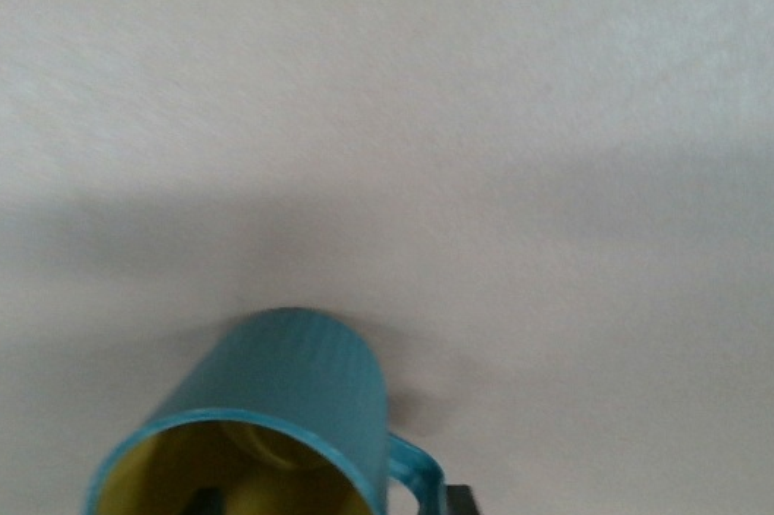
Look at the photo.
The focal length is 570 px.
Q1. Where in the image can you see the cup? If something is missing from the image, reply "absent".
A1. (296,375)

